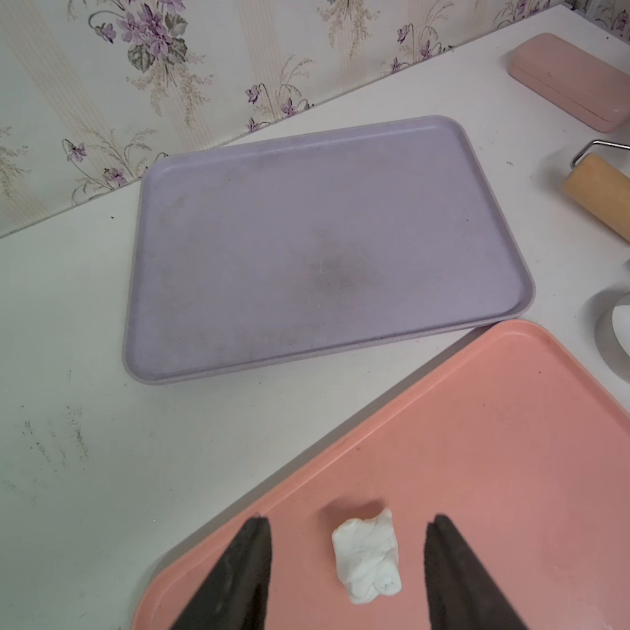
1. Could a parallel gripper set to 2 centimetres close around the dough?
no
2. I'm trying to tell which is farther from the camera, the dough or the pink tray.
the pink tray
